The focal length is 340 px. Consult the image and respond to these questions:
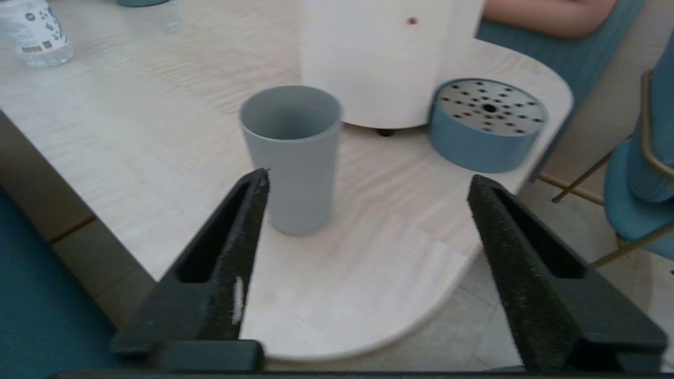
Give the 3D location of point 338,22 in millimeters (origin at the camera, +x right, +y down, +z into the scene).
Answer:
(1, -175, 346)

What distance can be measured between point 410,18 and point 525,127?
0.554ft

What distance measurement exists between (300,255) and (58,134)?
0.372 metres

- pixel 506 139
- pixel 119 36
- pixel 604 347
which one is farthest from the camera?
pixel 119 36

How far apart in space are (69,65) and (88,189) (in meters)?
0.351

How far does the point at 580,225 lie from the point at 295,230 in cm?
130.7

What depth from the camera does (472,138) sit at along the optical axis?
36.7 cm

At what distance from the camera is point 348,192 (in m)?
0.371

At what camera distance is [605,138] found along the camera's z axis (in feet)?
3.928

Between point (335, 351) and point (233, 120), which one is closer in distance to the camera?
point (335, 351)

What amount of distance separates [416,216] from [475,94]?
177 mm

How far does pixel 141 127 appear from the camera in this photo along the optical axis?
0.450 meters

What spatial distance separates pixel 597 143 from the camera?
121.7 cm

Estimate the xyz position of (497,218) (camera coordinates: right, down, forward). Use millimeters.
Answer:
(50, 8, 106)

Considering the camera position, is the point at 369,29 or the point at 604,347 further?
the point at 369,29

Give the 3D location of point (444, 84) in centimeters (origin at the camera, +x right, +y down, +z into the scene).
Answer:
(13.2, -13.5, 41.9)

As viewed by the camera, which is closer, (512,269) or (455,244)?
(512,269)

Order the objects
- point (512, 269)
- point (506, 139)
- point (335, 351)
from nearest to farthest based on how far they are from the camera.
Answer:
point (512, 269) < point (335, 351) < point (506, 139)

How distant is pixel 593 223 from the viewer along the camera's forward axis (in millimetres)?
1244

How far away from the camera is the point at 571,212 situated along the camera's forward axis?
1.280 m

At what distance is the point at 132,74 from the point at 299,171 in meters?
0.458

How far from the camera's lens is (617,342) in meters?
0.065

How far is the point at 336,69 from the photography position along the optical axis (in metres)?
0.381
